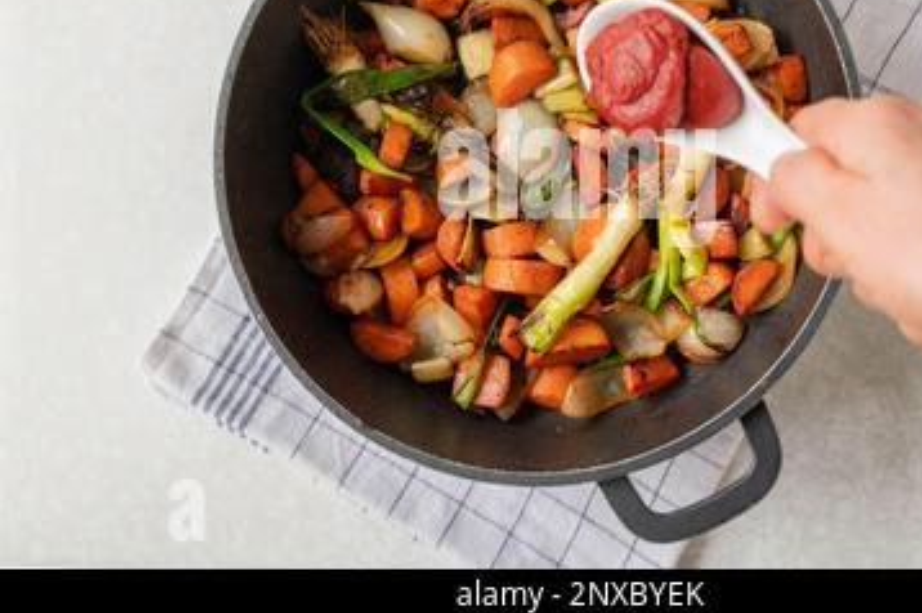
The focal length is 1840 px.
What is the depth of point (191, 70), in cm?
91.2
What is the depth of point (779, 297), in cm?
82.1
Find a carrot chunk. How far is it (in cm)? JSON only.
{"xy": [521, 276], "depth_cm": 82.5}
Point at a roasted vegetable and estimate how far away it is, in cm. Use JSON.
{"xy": [583, 279], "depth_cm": 81.9}
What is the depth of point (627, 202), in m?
0.822
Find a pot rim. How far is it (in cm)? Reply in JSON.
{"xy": [235, 70], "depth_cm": 79.1}
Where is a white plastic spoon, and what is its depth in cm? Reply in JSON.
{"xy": [724, 140], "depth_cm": 75.4}
